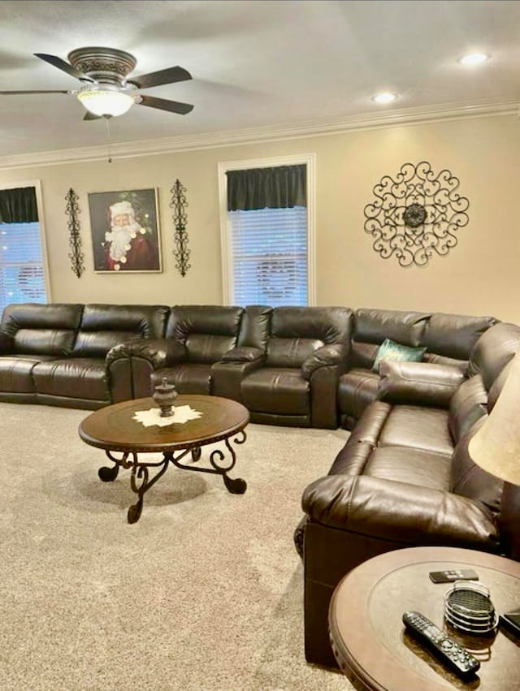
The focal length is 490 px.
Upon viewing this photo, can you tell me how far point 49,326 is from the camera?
571 cm

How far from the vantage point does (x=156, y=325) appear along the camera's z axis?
17.4 feet

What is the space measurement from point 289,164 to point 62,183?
2878 millimetres

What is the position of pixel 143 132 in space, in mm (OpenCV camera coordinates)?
(-1171, -2139, 4879)

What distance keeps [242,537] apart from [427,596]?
4.96ft

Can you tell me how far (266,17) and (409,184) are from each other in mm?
2517

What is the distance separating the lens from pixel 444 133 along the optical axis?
4320 mm

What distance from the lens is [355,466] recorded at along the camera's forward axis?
239 centimetres

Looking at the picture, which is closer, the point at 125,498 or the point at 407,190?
the point at 125,498

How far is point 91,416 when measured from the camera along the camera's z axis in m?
3.17

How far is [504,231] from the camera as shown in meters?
4.27

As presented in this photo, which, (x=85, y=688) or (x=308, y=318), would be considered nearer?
(x=85, y=688)

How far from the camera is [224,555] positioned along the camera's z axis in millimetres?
2463

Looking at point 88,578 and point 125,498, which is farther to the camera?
point 125,498

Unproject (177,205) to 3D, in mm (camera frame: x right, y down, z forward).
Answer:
(-925, -1567, 5445)

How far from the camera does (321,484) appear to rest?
170 cm

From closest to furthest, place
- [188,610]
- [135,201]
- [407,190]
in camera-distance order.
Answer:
1. [188,610]
2. [407,190]
3. [135,201]

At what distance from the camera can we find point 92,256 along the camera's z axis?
5941 millimetres

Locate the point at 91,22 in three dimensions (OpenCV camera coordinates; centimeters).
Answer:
(-84, -160, 241)

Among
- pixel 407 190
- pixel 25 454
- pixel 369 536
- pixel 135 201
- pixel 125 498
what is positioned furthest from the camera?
pixel 135 201

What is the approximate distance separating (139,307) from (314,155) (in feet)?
8.10

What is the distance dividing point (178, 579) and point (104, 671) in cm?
55

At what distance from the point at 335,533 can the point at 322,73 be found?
2.95 meters
